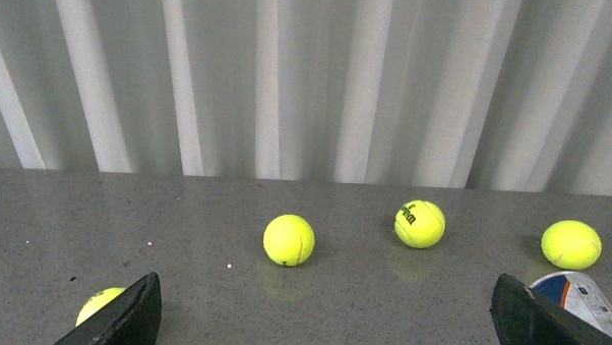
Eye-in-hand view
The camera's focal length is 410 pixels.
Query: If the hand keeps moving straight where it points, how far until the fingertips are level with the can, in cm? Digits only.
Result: 24.5
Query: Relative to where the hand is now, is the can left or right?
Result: right
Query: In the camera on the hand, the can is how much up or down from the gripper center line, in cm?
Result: down: 22.1
